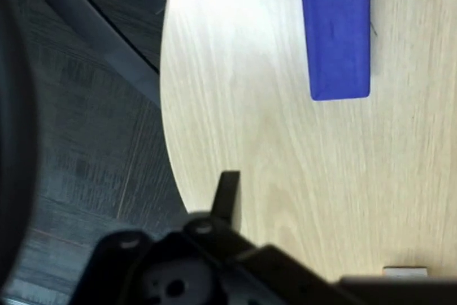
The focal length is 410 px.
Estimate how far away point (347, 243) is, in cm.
48.1
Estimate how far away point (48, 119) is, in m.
1.336
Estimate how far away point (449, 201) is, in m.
0.438
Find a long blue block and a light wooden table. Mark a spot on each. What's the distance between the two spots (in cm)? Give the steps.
Long blue block: at (336, 21), depth ≈ 31.9 cm
Light wooden table: at (417, 133), depth ≈ 39.6 cm
Gap in the image plane ≈ 12.3 cm
Depth gap = 39.6 − 31.9 = 7.7 cm
Straight-line distance = √(gap in the image plane² + depth gap²) = √(12.3² + 7.7²) = 14.5 cm
